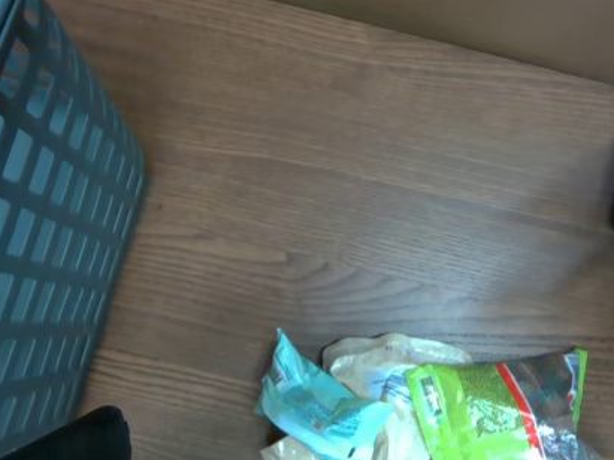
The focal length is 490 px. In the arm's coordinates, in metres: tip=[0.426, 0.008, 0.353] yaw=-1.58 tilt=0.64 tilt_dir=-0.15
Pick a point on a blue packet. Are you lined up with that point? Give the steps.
Blue packet: pixel (335, 420)
Where the gripper would land if it went straight down: (337, 370)
Offset right in the picture ≈ -0.002 m
Offset up in the picture ≈ -0.036 m
Picture right, in the arm's axes = (cos(yaw), sin(yaw)) = (cos(-1.58), sin(-1.58)) = (-0.009, -1.000)
Picture up, in the arm's axes = (-sin(yaw), cos(yaw)) = (1.000, -0.009)
Move = offset right × picture right + offset up × picture up = -0.002 × (-0.009, -1.000) + (-0.036) × (1.000, -0.009) = (-0.036, 0.002) m
New position = tip + move = (0.426, 0.008) + (-0.036, 0.002) = (0.390, 0.010) m
Length of the move = √((-0.036)² + 0.002²) = 0.036 m
Lined up (within 0.02 m)? 0.036 ≥ 0.02, so no
